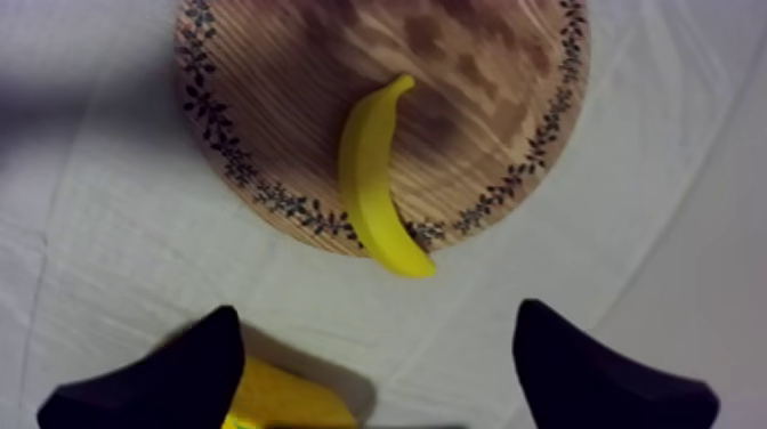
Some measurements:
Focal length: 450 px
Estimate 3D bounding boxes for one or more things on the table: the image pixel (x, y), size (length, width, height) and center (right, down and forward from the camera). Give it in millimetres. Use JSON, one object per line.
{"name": "yellow object", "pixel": [370, 126], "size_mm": [134, 56, 45], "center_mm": [-2, -21, 296]}

